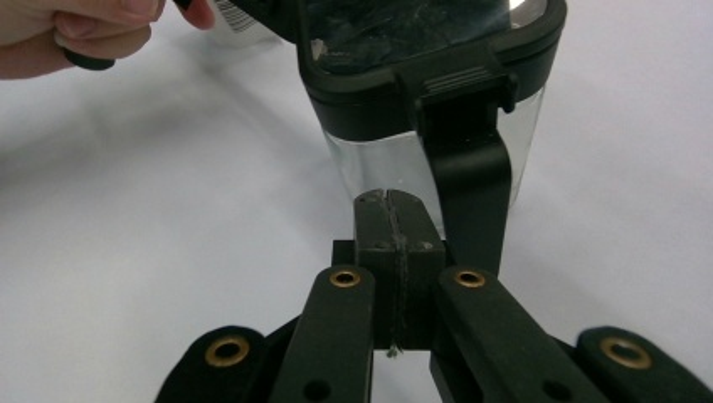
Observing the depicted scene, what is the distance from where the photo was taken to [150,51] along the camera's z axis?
12.59 inches

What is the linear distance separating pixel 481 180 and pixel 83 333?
0.622 ft

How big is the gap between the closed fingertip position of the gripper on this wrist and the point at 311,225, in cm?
7.2

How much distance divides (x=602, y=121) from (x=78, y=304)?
27.3cm

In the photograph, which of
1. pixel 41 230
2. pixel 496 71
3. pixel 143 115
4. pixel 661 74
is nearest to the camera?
pixel 496 71

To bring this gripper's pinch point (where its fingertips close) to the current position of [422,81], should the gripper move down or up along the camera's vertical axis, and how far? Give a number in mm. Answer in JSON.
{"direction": "up", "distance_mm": 36}

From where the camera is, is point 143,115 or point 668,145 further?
point 143,115

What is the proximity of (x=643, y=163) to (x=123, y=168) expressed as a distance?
285mm

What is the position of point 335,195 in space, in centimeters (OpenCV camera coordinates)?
(-1.0, -0.3, 18.5)

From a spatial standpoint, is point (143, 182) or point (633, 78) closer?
point (633, 78)

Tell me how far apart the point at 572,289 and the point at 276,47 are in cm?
25.1

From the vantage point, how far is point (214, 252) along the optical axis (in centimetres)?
18.1

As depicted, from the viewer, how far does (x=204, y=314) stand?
0.162 m

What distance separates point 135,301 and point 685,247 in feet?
0.768

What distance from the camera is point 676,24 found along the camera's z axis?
0.204 metres

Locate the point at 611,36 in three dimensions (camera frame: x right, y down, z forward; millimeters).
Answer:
(148, -96, 210)

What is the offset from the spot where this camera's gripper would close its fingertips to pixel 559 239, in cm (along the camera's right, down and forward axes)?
(7.4, 0.9, 3.6)

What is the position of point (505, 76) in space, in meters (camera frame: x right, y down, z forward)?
(0.035, -0.029, 0.084)

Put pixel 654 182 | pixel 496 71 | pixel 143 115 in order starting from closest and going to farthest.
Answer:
1. pixel 496 71
2. pixel 654 182
3. pixel 143 115

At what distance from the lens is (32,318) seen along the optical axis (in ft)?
0.593

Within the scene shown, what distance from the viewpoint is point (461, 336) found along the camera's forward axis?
61 millimetres

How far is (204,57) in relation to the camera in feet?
0.959

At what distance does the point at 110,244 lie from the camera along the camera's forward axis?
0.650ft

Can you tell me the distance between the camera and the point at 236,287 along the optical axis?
0.167 metres

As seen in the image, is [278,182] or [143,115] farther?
[143,115]

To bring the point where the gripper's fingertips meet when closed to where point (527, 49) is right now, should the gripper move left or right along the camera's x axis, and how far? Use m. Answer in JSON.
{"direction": "right", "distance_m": 0.036}

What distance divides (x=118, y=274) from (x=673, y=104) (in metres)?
0.286
